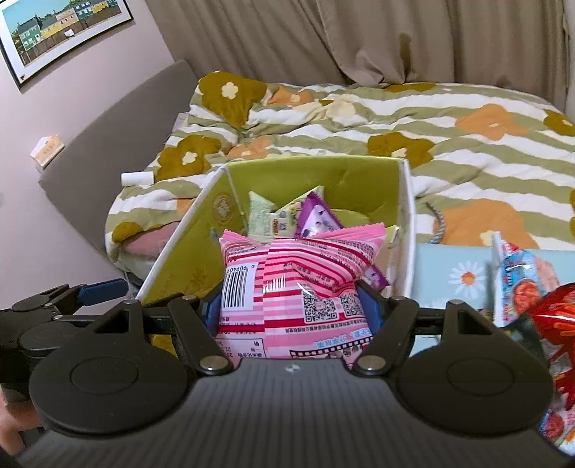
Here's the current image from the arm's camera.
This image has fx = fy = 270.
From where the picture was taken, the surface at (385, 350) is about 6.1 centimetres away.
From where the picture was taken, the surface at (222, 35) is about 115.4 centimetres away.
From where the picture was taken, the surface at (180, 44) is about 121.8 centimetres away.
